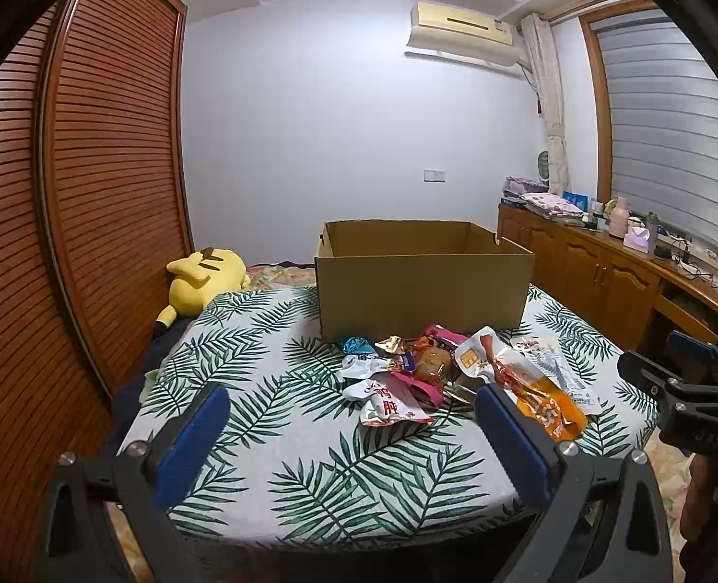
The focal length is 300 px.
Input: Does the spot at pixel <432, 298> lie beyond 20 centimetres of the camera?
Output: yes
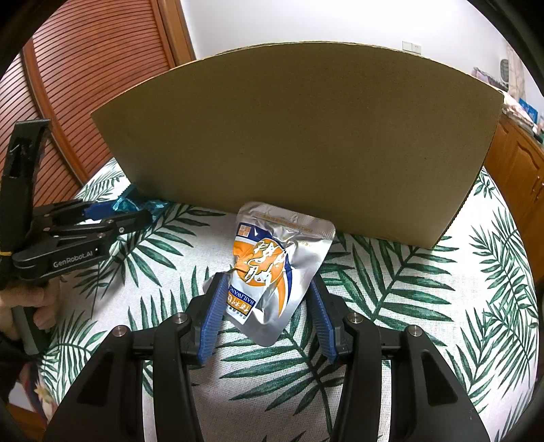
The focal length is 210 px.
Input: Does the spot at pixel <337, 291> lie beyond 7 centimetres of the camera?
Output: yes
